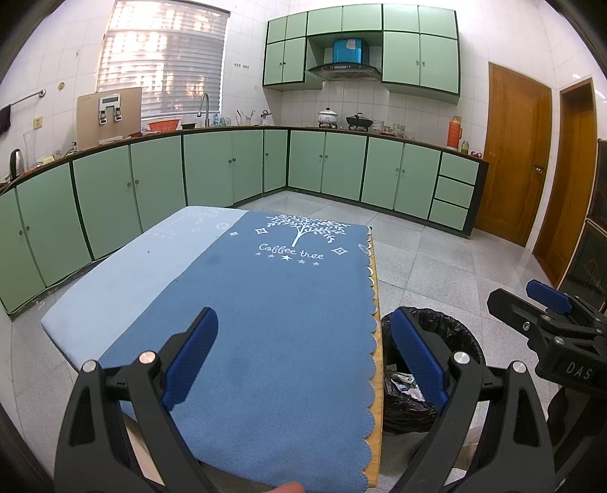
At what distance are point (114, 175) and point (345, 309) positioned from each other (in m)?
1.603

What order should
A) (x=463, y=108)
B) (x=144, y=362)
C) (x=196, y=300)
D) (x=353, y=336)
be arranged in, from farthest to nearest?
(x=463, y=108) > (x=196, y=300) > (x=353, y=336) > (x=144, y=362)

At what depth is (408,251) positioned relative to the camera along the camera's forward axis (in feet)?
5.218

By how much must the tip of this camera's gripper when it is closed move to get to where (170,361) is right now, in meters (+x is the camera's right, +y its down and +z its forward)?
(-0.049, 0.007, -0.063)

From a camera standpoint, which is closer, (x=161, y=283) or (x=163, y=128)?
(x=161, y=283)

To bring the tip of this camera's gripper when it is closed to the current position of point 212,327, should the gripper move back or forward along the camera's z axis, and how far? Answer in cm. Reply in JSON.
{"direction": "back", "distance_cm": 2.7}

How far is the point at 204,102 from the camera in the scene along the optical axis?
1929 millimetres

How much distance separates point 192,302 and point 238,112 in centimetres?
272.5

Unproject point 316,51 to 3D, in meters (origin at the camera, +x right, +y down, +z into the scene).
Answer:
(0.141, -2.484, 2.151)

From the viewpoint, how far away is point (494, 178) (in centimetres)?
188.4

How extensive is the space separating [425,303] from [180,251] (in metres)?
1.148

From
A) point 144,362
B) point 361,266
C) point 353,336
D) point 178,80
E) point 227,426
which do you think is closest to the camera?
point 144,362

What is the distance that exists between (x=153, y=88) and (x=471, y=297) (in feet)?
9.830

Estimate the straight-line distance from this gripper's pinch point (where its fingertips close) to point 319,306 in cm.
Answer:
20.8

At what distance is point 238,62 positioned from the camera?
6.663 ft

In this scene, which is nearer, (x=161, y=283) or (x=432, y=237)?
(x=161, y=283)

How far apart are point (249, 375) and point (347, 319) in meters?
0.154

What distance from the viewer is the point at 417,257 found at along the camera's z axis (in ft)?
4.975

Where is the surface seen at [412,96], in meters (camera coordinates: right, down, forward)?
(1.223, -1.735, 2.036)

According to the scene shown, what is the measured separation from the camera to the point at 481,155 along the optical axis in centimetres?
158.5

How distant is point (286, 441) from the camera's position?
158mm

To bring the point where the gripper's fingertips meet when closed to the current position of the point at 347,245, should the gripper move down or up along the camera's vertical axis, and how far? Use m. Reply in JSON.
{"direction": "up", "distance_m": 0.042}

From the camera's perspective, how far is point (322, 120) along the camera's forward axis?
2414 mm

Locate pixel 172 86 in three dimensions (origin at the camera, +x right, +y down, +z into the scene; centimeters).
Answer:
(-128.3, -156.1, 156.3)

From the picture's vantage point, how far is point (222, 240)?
1.604 ft

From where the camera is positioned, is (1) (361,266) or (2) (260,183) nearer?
(1) (361,266)

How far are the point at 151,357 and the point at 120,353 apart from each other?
0.245 meters
